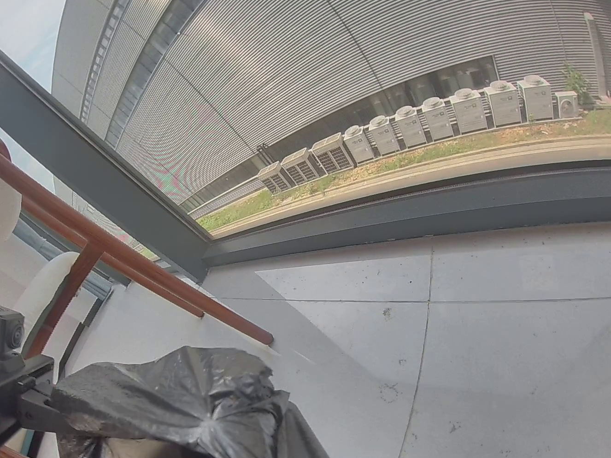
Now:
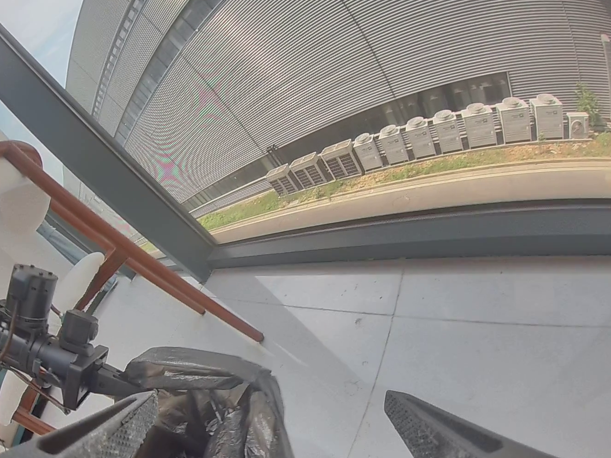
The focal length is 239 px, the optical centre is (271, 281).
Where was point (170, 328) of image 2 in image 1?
[167, 335]
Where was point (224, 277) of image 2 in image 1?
[222, 275]
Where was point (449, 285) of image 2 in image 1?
[489, 261]
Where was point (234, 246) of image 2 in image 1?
[230, 240]
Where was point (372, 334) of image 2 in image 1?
[406, 326]
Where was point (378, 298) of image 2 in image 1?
[407, 283]
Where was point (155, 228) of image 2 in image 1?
[143, 227]
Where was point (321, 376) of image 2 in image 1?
[349, 381]
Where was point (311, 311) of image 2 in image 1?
[328, 304]
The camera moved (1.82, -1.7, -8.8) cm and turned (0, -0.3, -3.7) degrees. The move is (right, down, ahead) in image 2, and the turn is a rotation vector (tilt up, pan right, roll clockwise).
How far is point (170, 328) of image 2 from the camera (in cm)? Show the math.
Same point in image 1: (167, 335)
Lens distortion: too large to triangulate
Depth by eye ≈ 96.6 cm
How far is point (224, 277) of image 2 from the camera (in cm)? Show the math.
Same point in image 1: (222, 275)
Lens distortion: small
Without the rotation = (222, 275) rotated by (0, 0.3, 3.7) degrees = (224, 272)
Shift in y = 272 - 277 = -5 px, too small to triangulate
Depth by eye ≈ 94.6 cm
